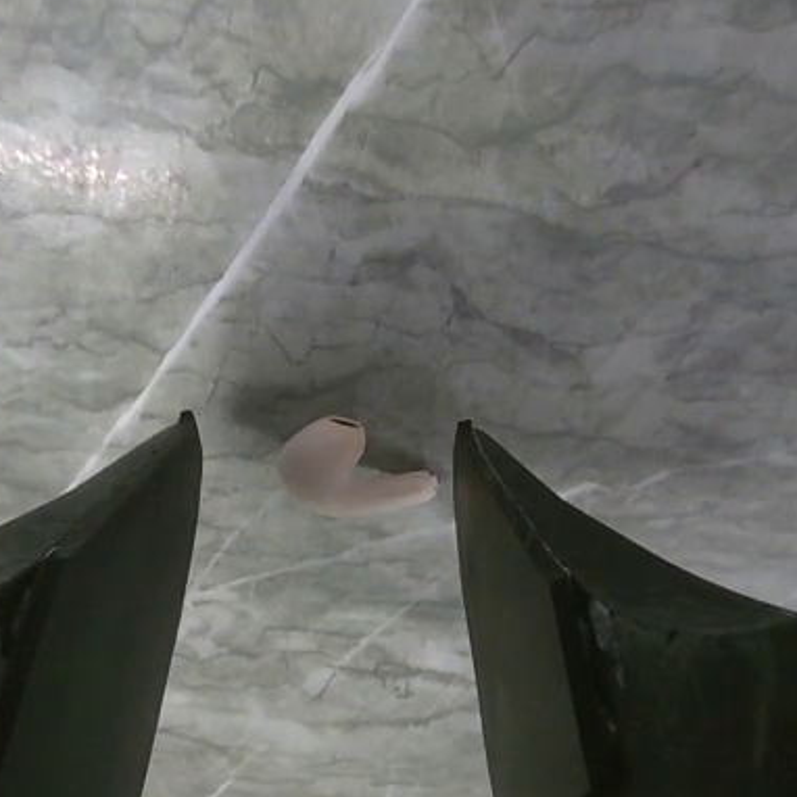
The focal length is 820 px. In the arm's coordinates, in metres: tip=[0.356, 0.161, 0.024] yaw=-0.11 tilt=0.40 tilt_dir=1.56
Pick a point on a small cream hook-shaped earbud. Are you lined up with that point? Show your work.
Small cream hook-shaped earbud: at (320, 460)
Going straight down, the gripper lands at: (327, 415)
Offset right in the image ≈ -0.002 m
Offset up in the image ≈ -0.010 m
Image right, in the arm's axes = (cos(yaw), sin(yaw)) = (cos(-0.11), sin(-0.11)) = (0.994, -0.110)
Image up, in the arm's axes = (-sin(yaw), cos(yaw)) = (0.110, 0.994)
Move = offset right * image right + offset up * image up = -0.002 * (0.994, -0.110) + (-0.010) * (0.110, 0.994) = (-0.003, -0.010) m
New position = tip + move = (0.356, 0.161) + (-0.003, -0.010) = (0.353, 0.151) m
Length of the move = sqrt((-0.003)^2 + (-0.010)^2) = 0.010 m
Lined up (within 0.02 m)? 0.010 < 0.02, so yes
